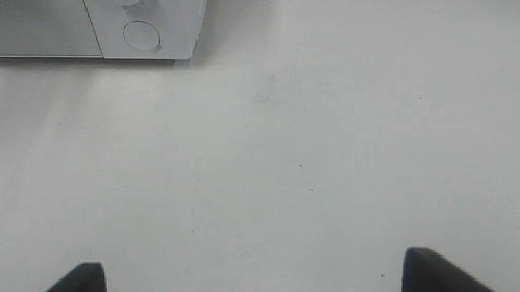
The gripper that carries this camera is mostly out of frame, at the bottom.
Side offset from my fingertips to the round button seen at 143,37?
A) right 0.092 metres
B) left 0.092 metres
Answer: B) left 0.092 metres
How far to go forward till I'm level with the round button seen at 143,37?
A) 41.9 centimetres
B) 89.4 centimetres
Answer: A) 41.9 centimetres
